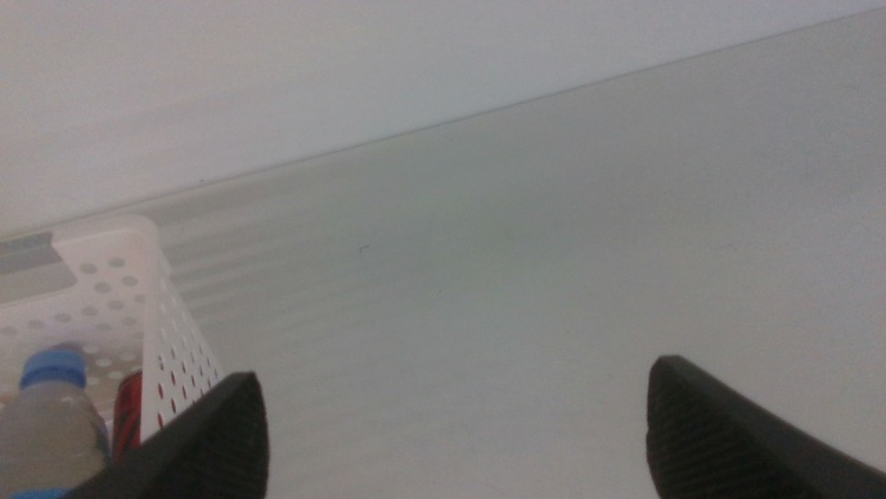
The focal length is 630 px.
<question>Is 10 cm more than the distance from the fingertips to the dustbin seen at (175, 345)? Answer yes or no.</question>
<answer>No.</answer>
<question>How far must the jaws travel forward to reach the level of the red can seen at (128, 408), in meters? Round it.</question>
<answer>About 0.20 m.</answer>
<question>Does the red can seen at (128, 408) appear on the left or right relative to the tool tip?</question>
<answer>Left.</answer>
